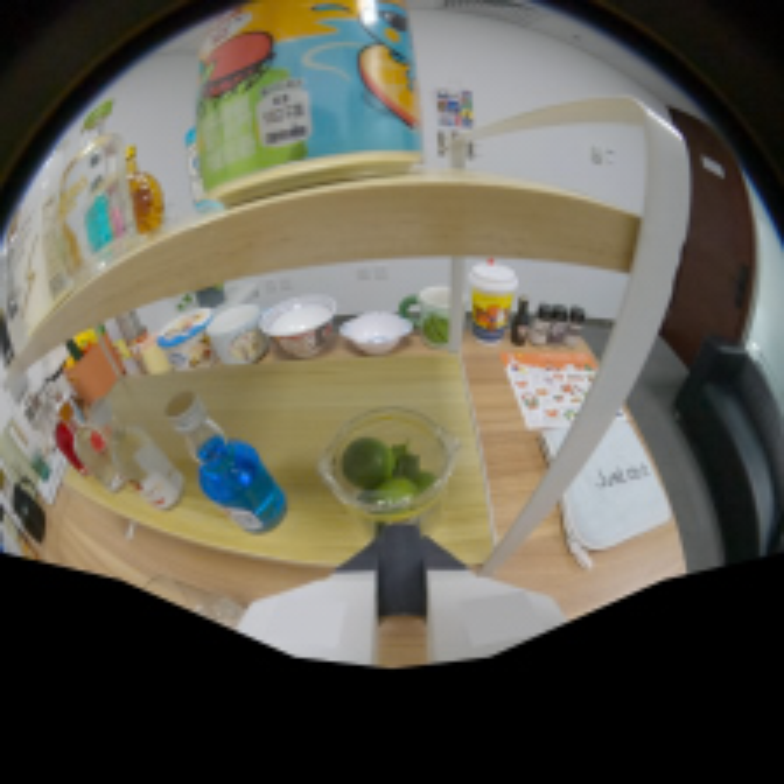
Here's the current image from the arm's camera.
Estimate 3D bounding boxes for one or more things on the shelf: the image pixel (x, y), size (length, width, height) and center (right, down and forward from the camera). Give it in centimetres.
blue bottle: [232, 474]; [3.5, 2.5, 9.9]; [-8.2, 4.5, 14.1] cm

